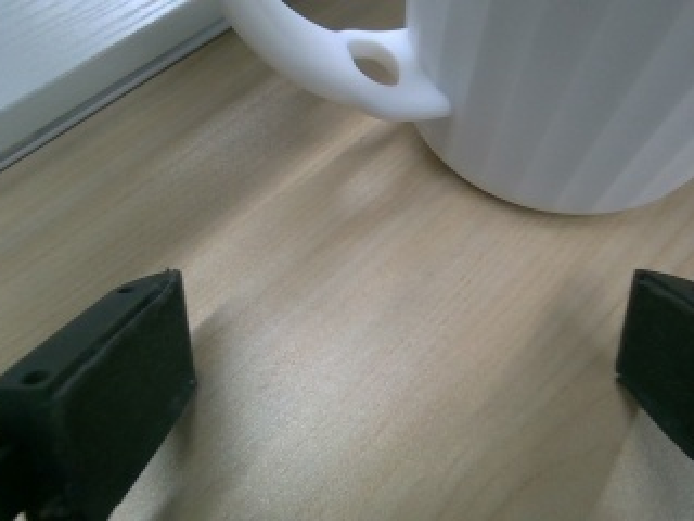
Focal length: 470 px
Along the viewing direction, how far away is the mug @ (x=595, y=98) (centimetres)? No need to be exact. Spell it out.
Eight centimetres

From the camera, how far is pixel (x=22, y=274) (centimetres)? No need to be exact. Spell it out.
Eleven centimetres

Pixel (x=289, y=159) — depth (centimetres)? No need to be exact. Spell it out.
Thirteen centimetres

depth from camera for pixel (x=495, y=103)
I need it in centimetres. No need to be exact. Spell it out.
Nine centimetres

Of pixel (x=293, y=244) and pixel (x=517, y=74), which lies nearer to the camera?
Pixel (x=517, y=74)

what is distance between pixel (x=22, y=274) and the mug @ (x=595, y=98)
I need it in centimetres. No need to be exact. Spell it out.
Thirteen centimetres

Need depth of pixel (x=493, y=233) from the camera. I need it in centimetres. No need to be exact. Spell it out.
Eleven centimetres

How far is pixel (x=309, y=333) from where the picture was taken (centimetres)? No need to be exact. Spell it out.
Ten centimetres

